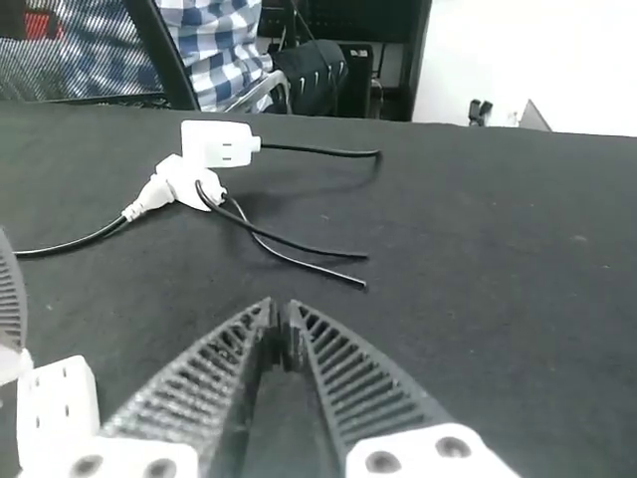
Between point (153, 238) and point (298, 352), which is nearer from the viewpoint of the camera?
point (298, 352)

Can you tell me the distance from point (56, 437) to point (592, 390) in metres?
0.246

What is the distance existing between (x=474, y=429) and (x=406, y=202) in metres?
0.162

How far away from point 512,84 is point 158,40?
0.909 meters

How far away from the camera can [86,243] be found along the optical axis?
302mm

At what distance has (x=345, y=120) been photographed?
413mm

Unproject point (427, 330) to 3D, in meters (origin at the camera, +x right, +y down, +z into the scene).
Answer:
(0.062, 0.052, 0.246)

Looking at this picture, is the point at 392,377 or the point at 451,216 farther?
the point at 451,216

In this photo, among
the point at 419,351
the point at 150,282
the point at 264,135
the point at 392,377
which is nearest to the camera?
the point at 392,377

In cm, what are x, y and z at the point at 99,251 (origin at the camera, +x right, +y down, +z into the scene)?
(-13.9, 1.1, 29.6)

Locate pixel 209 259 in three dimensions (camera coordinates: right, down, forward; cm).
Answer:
(-6.6, 1.6, 28.8)

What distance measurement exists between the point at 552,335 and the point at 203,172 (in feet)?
0.791

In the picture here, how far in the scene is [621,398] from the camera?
0.216 meters

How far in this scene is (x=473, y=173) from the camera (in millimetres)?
349

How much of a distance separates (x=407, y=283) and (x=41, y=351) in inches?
8.10

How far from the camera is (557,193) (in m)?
0.329

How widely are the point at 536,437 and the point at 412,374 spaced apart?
60 millimetres

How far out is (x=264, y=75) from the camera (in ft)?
2.646

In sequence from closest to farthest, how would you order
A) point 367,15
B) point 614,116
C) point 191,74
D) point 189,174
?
point 189,174
point 191,74
point 614,116
point 367,15

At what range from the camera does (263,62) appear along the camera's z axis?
2.690 ft

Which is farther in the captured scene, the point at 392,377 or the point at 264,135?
the point at 264,135

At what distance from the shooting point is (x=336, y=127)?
404 mm

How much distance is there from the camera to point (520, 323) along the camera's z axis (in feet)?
0.815
